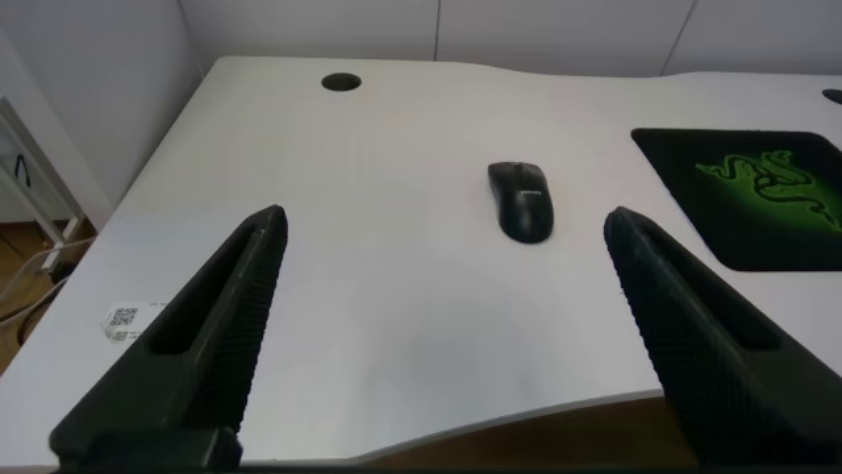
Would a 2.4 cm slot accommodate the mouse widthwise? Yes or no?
No.

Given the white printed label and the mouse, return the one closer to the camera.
Comparing how far the white printed label and the mouse are from the camera, the nearer is the white printed label.

